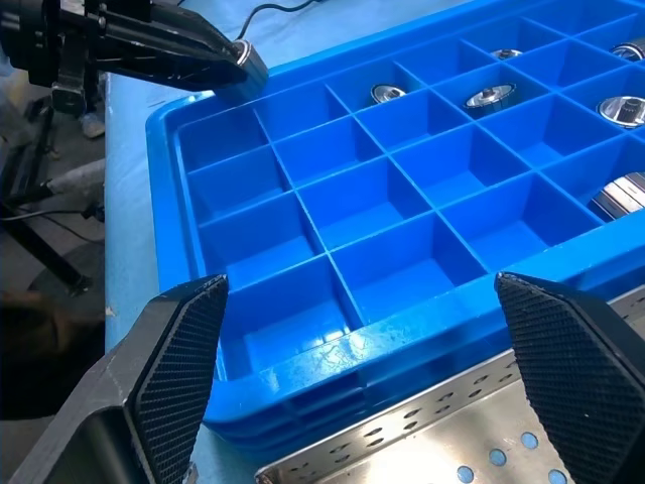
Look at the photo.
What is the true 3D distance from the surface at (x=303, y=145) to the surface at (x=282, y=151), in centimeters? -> My estimate is 1.4 cm.
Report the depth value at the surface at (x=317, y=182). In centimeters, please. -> Approximately 22.3 cm.
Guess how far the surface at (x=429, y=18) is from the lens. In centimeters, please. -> 29.3 cm or so.
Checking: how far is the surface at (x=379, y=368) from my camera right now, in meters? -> Roughly 0.136 m.
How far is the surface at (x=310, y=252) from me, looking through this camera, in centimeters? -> About 23.5 cm from the camera.
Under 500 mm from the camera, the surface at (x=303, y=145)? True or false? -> true
